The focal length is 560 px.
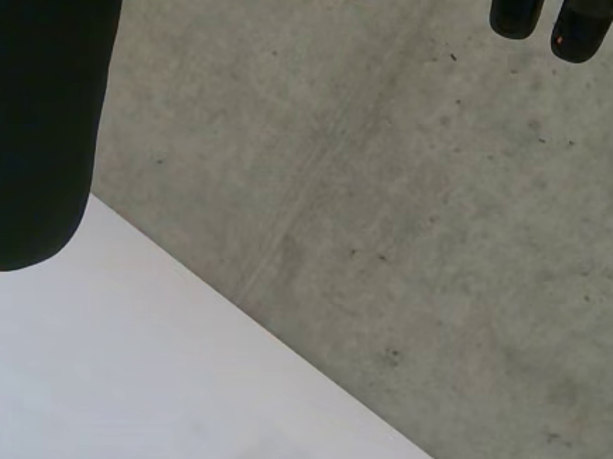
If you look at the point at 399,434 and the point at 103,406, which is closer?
the point at 103,406

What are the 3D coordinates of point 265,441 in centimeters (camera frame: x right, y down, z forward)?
(-3.7, 19.4, 52.9)

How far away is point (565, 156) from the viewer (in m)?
0.61

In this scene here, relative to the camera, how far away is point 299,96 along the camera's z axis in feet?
2.38

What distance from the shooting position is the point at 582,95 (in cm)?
60.4

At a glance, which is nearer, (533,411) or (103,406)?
(103,406)

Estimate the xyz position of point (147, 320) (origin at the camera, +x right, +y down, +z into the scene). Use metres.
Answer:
(-0.167, 0.095, 0.609)

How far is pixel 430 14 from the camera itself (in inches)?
26.03

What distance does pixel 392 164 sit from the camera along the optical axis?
2.245 feet

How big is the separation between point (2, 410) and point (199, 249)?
39.8 centimetres

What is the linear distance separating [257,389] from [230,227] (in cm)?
24.3

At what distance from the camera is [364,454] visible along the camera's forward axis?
0.60m

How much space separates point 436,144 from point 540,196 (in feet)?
0.45

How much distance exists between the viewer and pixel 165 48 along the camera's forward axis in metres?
0.80

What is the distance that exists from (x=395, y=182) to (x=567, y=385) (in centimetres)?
30.6

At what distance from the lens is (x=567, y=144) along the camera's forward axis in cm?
61.2

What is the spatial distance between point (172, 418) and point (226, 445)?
5.1 cm

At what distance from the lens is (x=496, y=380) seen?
64.9 centimetres

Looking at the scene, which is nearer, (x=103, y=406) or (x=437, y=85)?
(x=103, y=406)

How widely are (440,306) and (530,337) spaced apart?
0.11m

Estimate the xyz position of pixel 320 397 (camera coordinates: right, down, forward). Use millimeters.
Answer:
(17, 195, 662)
